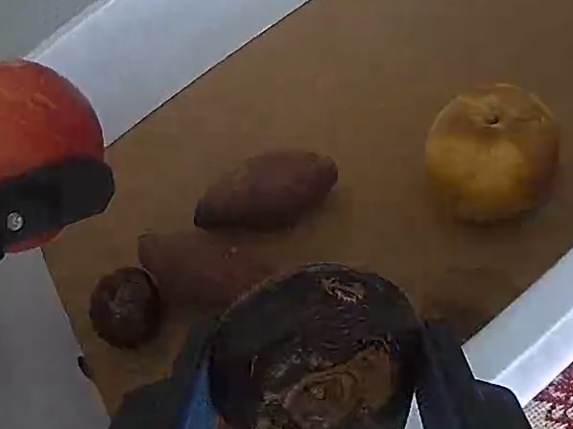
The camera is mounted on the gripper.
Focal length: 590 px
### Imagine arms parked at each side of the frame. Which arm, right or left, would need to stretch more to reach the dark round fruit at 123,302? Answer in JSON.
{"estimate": "right"}

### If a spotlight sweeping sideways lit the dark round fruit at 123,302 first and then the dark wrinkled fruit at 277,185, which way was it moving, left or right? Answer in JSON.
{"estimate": "right"}

